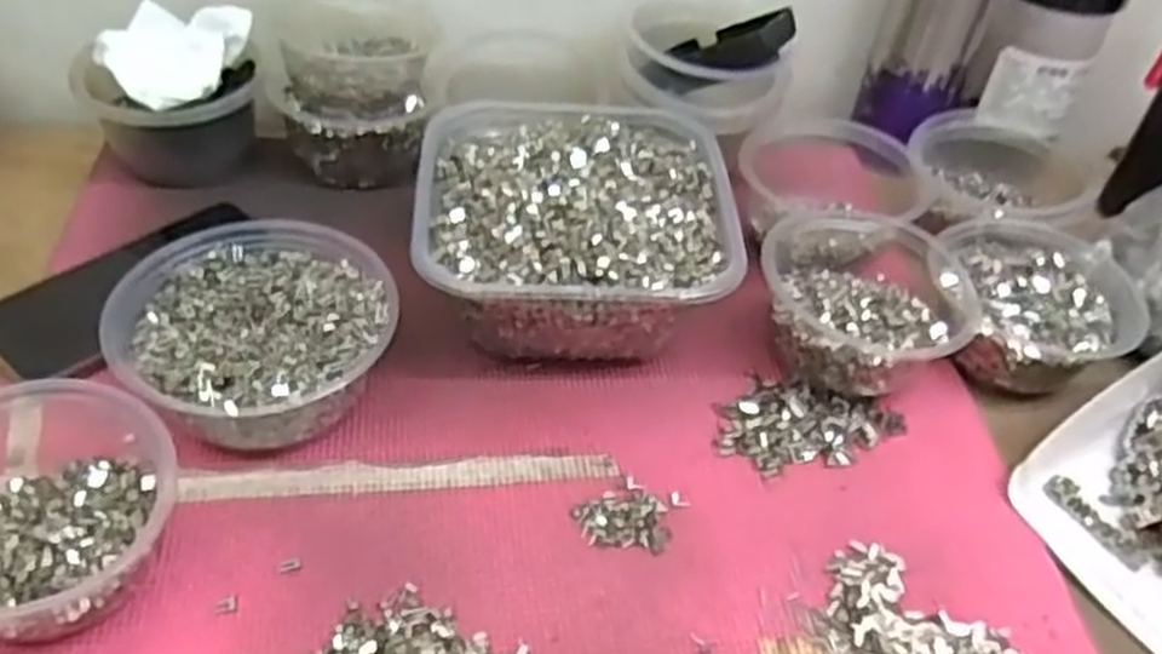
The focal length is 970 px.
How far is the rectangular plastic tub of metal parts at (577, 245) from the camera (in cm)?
56.4
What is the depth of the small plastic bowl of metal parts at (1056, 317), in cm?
57.6
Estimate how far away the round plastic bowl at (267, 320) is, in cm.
50.3
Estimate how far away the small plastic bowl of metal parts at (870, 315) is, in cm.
55.5
